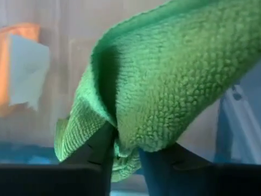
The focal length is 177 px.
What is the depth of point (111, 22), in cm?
24.1
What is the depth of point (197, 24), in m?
0.06
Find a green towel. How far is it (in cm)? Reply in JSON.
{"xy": [175, 88], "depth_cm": 6.7}
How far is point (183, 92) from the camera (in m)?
0.07
